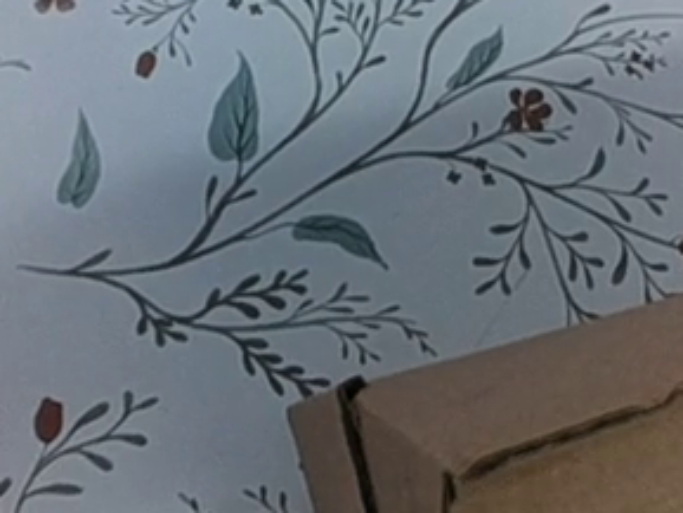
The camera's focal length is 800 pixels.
The camera is separated from the surface at 164,464 by 7.9in.
Comparing the surface at 138,504 and the surface at 355,83, the more distant object is the surface at 355,83.
The straight-line distance between the surface at 540,62 and the surface at 164,464 is 6.4in.
The surface at 540,62 lies at roughly 9.6in from the camera.
Relative to the camera, the surface at 83,360 sits at a depth of 7.9in.
